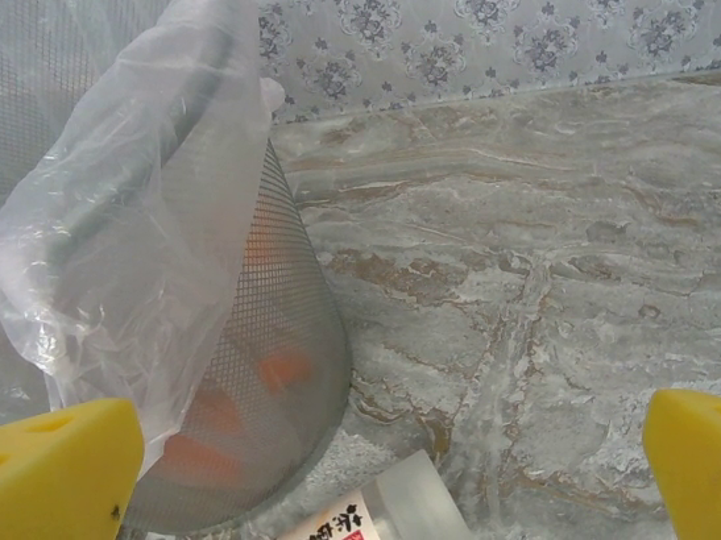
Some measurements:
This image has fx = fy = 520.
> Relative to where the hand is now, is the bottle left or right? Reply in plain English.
Right!
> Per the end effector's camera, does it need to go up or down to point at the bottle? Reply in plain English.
Down in the wrist-cam view.
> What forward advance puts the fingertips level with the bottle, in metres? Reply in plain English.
Still 0.120 m.
